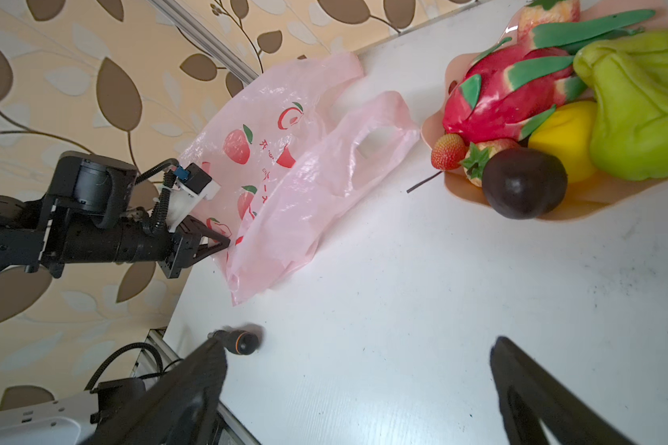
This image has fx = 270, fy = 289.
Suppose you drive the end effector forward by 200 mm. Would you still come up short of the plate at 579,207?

No.

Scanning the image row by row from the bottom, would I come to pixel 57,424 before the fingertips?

Yes.

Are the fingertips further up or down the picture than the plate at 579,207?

Down.

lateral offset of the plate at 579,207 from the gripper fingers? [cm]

Right by 18.9 cm.

